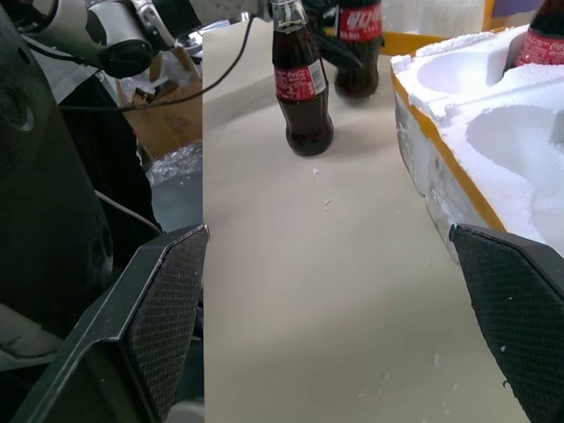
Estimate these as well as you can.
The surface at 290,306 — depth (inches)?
11

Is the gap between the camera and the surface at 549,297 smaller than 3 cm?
nope

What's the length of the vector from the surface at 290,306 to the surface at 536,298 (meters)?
0.24

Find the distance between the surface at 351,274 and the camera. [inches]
12

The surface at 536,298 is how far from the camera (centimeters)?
7

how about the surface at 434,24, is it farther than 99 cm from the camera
nope

